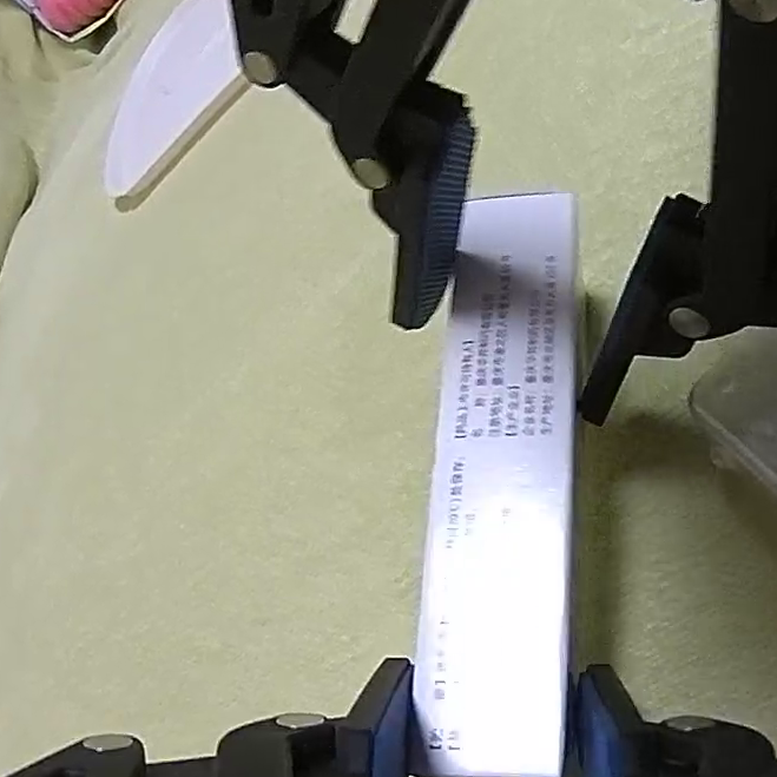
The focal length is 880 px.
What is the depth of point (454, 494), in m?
0.150
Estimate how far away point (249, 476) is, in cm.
26.2
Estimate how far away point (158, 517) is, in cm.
28.9
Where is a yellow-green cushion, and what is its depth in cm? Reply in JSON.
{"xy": [206, 416], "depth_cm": 29.4}
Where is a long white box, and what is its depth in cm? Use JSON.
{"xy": [501, 478], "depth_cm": 15.0}
